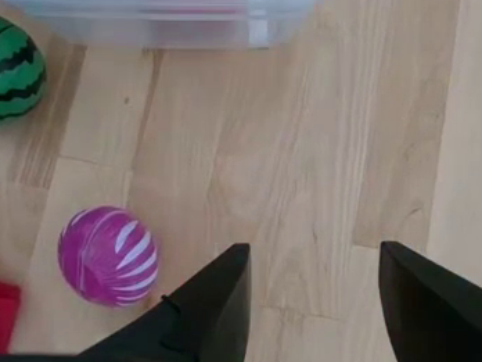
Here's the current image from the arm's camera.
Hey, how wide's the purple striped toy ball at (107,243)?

about 4.9 cm

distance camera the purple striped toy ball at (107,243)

about 22.2 cm

